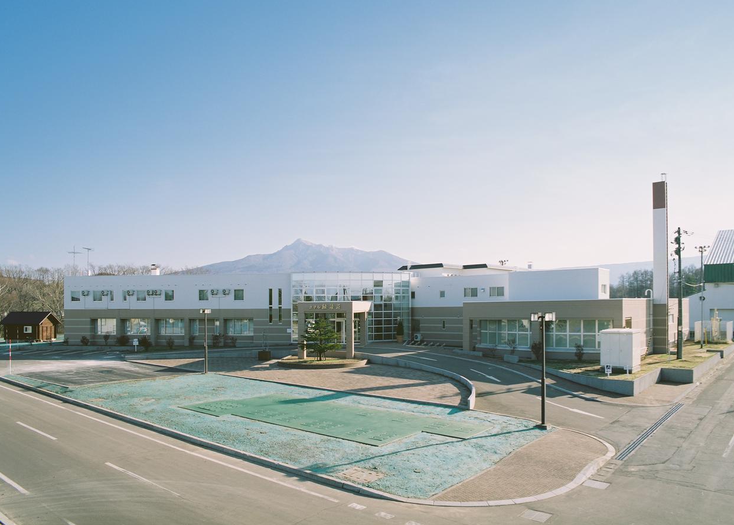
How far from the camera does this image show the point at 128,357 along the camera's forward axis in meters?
44.9

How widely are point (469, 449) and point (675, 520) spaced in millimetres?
6483

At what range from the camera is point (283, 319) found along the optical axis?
52613 millimetres

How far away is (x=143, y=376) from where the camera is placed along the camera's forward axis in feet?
113

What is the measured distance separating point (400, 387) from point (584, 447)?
41.5 ft

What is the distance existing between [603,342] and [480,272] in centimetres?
2827

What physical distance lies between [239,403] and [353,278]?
29131 mm

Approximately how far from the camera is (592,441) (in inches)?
720

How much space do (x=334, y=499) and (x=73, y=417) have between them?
15.8 meters

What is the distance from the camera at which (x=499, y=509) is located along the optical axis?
1242 centimetres

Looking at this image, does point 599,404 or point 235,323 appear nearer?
point 599,404

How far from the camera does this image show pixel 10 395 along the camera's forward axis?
28.0m

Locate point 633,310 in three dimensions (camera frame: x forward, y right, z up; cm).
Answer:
(3763, 2042, -368)

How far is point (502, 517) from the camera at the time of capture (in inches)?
469

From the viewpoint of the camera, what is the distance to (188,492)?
13.3 meters

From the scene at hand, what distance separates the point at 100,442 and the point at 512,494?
14712mm

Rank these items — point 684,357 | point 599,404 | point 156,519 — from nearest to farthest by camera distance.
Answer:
point 156,519 < point 599,404 < point 684,357

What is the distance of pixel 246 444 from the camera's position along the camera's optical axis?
17.4 m

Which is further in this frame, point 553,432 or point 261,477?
point 553,432

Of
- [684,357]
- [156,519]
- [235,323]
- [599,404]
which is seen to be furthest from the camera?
[235,323]

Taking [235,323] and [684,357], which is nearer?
[684,357]

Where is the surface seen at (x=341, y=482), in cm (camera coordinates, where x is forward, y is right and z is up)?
(1385, -72, -620)

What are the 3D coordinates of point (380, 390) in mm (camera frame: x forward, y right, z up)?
(27976, 774, -7308)
